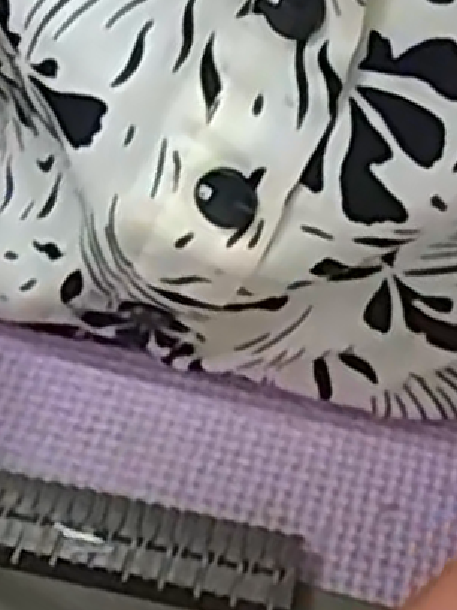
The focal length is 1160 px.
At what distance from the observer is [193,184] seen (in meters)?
0.223

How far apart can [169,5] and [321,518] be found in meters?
0.130

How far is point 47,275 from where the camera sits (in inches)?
10.33

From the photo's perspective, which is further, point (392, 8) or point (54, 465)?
point (54, 465)

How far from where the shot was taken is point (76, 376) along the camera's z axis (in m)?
0.301

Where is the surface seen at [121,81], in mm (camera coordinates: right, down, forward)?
(-20, -42, 216)

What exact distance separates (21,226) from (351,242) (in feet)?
0.329

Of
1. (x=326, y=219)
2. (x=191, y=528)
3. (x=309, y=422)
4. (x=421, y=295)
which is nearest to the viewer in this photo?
(x=326, y=219)

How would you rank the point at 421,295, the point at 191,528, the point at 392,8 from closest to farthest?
the point at 392,8
the point at 421,295
the point at 191,528

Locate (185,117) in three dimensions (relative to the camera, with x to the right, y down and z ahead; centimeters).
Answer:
(-0.8, -3.6, 22.0)

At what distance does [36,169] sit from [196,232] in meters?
0.070

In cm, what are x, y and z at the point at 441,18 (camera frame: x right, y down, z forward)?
(3.5, -4.7, 18.5)

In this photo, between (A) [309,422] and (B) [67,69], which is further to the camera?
(A) [309,422]

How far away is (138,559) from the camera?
0.260m

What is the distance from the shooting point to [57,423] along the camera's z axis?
0.293 meters

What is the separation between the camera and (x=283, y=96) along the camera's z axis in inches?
8.19

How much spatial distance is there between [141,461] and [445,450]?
0.075m

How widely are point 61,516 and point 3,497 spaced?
0.046 ft

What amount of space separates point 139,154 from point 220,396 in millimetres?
93

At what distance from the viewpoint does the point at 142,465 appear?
0.287 meters

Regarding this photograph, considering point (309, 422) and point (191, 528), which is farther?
point (309, 422)

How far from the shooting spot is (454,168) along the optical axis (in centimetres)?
19.8

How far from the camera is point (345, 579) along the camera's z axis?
272 mm
